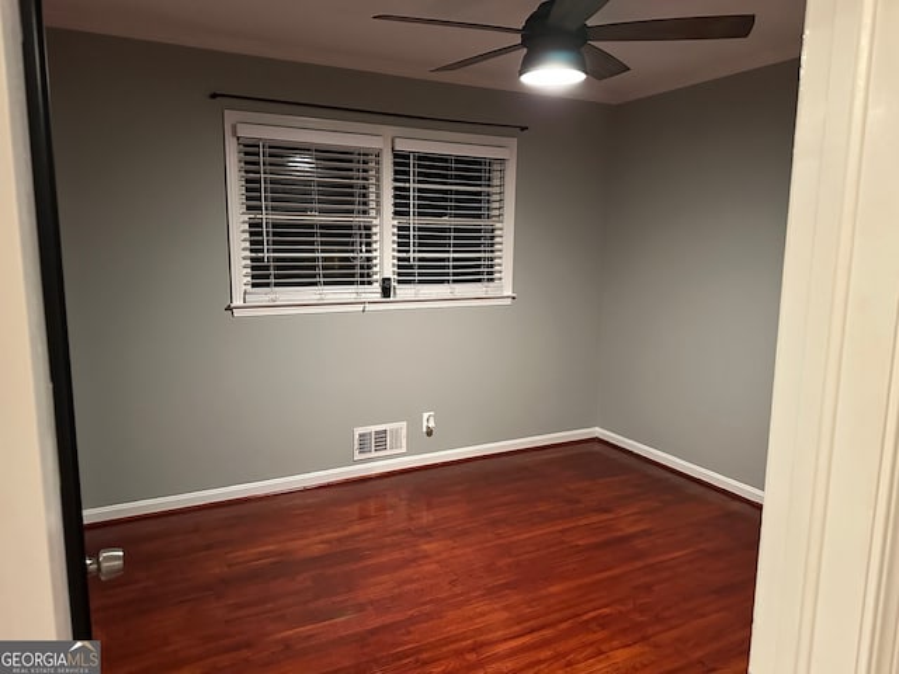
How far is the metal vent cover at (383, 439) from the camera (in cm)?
401.6
